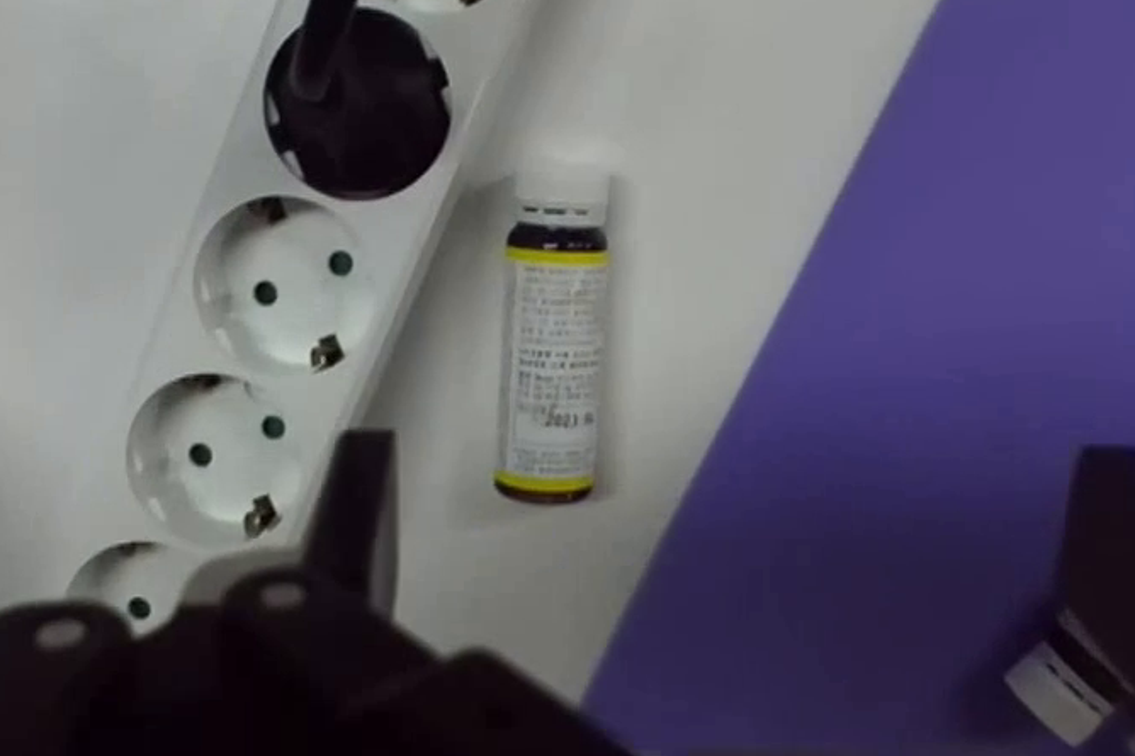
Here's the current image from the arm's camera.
What's the small bottle located at <554, 359>'s width? Report lengths in inches.
1
What size is the small bottle located at <554, 359> along its longest edge? Report lengths in inches.
3
What distance is there between the small bottle located at <554, 359> and the power strip located at <277, 284>? Report lengths in inches.
3
